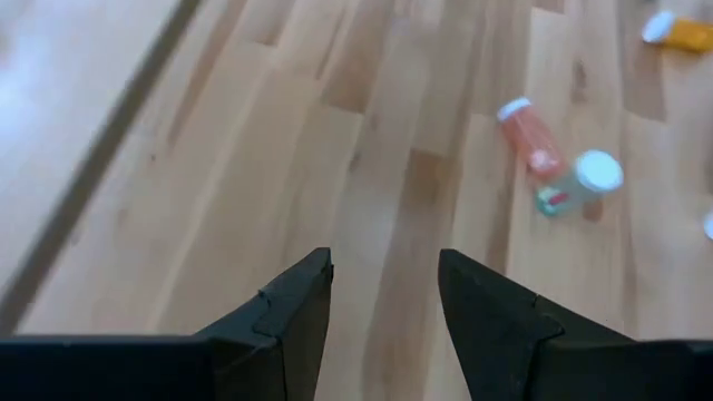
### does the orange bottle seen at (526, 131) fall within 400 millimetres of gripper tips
Yes.

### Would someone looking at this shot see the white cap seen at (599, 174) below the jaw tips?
No.

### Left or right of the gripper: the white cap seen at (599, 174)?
right

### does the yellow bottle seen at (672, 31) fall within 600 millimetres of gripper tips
Yes.

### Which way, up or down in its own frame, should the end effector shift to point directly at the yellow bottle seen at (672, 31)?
up

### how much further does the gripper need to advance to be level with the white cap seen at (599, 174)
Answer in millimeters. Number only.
121

